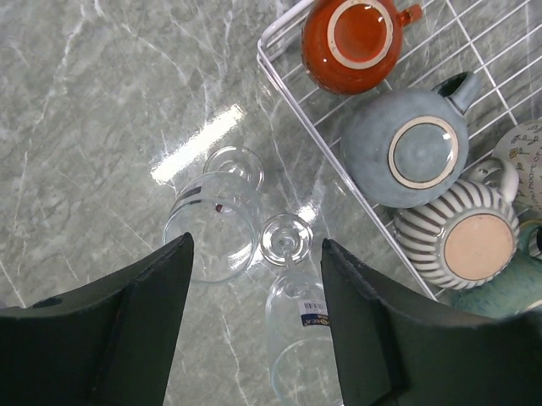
Q1. Checking: how far is the spot at (163, 187) from the spot at (226, 25)?
Options: 18 cm | 27 cm
A1. 18 cm

Q2. Calculate the distance from the spot at (292, 300) to the spot at (313, 75).
Options: 43 cm | 18 cm | 28 cm
A2. 18 cm

Q3. What's the camera's distance to the spot at (226, 25)?
Options: 12 cm | 7 cm | 20 cm | 34 cm
A3. 34 cm

Q4. Tell me if the spot at (292, 300) is farther away than the spot at (313, 75).
Options: Yes | No
A4. No

Q5. What's farther from the viewpoint: the spot at (100, 335) or the spot at (163, 187)?
Options: the spot at (163, 187) | the spot at (100, 335)
A5. the spot at (163, 187)

Q6. For this image, is the spot at (86, 336) less than 10 cm away from the camera?
Options: No | Yes
A6. Yes

